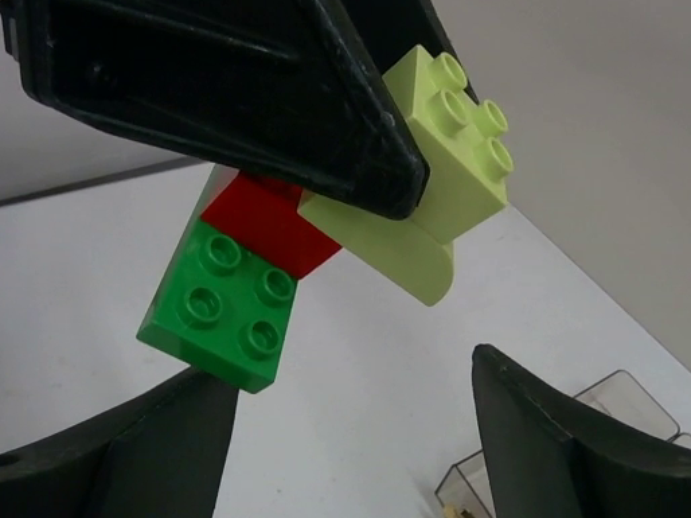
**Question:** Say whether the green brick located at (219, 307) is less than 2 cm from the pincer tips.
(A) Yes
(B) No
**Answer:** B

